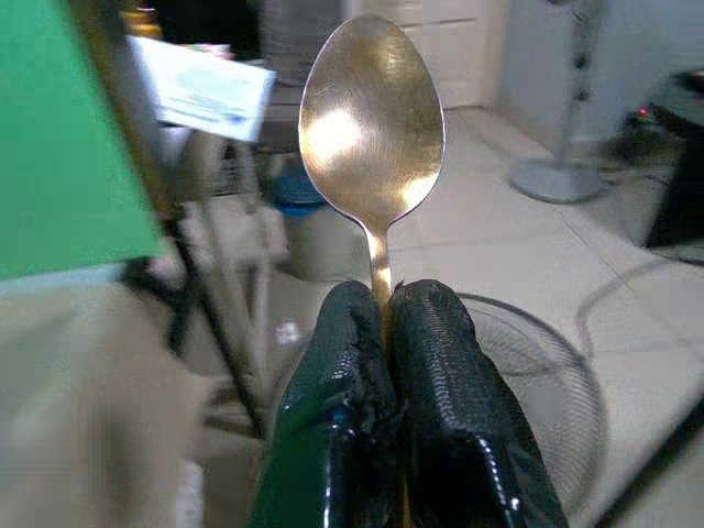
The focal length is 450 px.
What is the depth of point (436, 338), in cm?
7.2
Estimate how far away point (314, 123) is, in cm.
12.3
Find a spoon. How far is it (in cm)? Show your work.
Position in the image: (370, 120)
Endpoints: (332, 205), (443, 157)
Span in pixels = √((443 − 332)² + (205 − 157)²) = 121 px
Physical span ≈ 3.4 cm
Depth = focal length × physical span / span in pixels = 450 × 3.4 / 121 = 12.6 cm
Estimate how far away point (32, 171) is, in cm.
29.8
